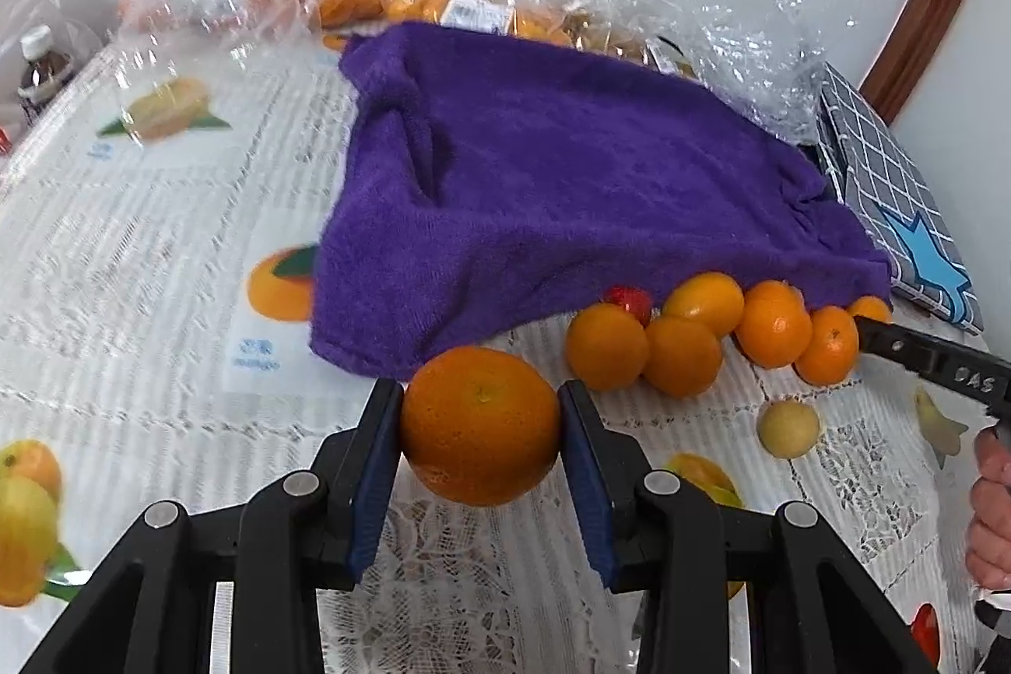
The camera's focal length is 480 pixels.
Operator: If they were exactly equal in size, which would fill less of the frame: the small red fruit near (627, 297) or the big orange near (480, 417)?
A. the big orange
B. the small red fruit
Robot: B.
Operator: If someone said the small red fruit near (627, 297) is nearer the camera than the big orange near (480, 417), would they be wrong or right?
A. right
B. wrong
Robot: B.
